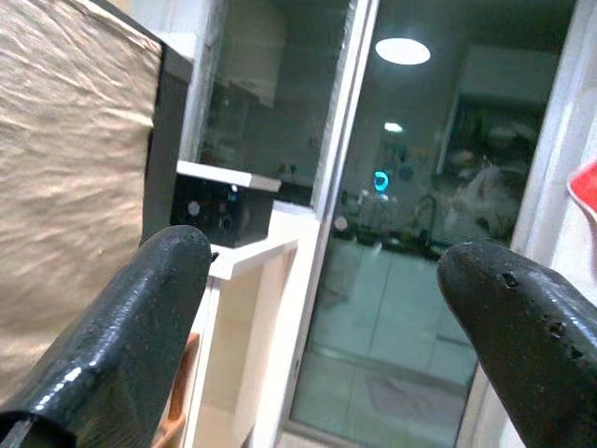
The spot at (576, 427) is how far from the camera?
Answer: 6.1 centimeters
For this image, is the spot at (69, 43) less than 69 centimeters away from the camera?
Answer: Yep
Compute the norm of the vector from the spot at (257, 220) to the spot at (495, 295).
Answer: 82.6 centimeters
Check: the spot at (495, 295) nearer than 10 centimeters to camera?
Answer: Yep
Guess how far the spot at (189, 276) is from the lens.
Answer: 8.7 centimeters
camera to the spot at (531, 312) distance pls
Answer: 6.9 centimeters
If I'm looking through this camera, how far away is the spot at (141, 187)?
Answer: 49.1 centimeters
